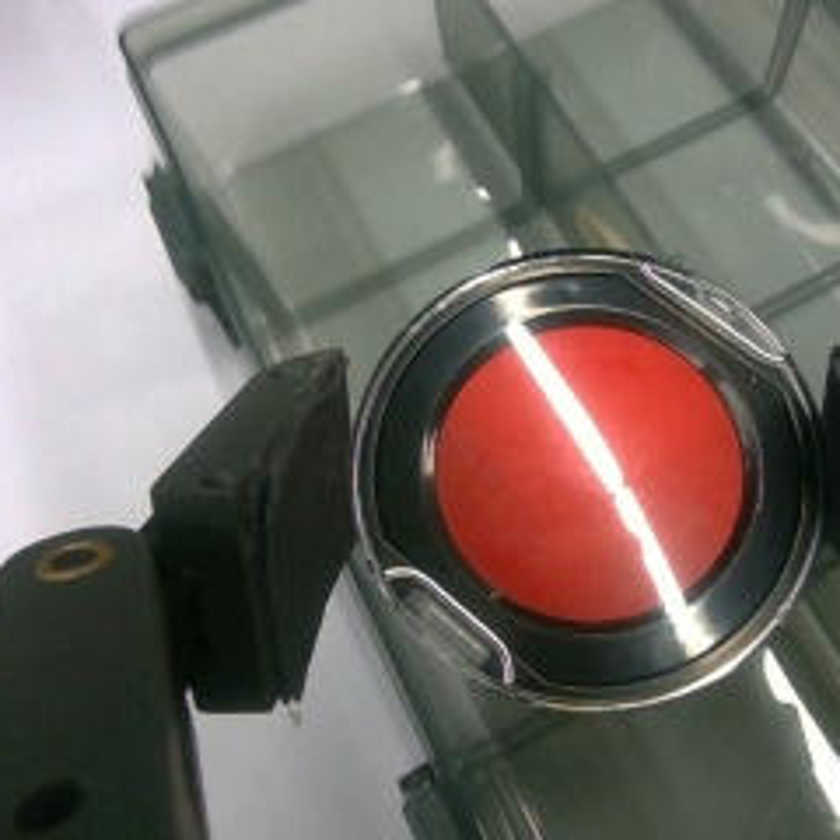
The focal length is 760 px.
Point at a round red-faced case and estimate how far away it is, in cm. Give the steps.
Location: (586, 456)
Endpoints: (355, 479), (820, 479)
Span in the image = 820 - 355 = 465 px
Real span: about 5.5 cm
Depth = focal length * real span / span in the image = 760 * 5.5 / 465 = 9.0 cm
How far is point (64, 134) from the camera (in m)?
0.190
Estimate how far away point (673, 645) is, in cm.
8.5
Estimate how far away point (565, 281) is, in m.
0.093
